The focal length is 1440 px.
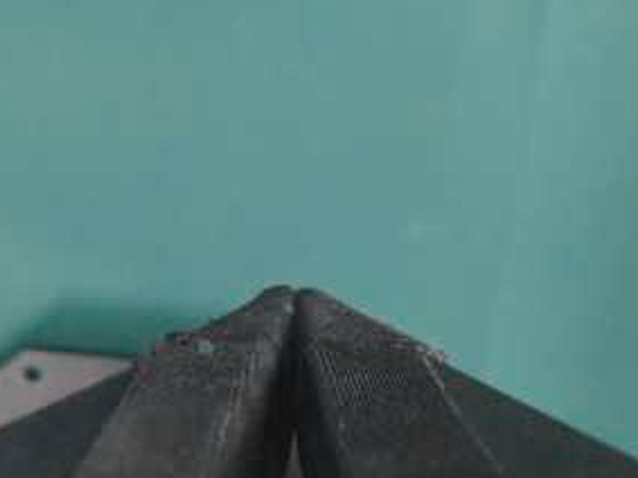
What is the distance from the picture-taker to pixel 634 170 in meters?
0.439

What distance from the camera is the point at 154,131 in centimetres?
42.3

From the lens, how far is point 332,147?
42.9 cm

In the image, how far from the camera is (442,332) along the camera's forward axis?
17.47 inches

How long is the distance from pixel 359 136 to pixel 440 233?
0.128ft

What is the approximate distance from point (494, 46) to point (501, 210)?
0.050m

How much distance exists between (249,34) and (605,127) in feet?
0.363

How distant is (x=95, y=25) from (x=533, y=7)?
0.420 feet

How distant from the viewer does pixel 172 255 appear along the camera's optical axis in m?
0.432

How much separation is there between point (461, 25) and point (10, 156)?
5.44 inches

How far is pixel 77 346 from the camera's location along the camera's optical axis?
0.434 meters

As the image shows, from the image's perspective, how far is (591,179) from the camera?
438 millimetres

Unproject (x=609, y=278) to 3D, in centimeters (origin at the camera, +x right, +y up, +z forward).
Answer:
(9.0, -1.2, 44.6)

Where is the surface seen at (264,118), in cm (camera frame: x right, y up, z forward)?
(-1.6, 3.6, 42.6)

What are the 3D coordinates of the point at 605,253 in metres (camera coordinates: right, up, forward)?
(0.088, -0.005, 0.444)

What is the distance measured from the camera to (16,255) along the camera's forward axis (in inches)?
16.83

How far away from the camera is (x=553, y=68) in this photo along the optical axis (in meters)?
0.430

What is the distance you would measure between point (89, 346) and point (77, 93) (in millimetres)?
77
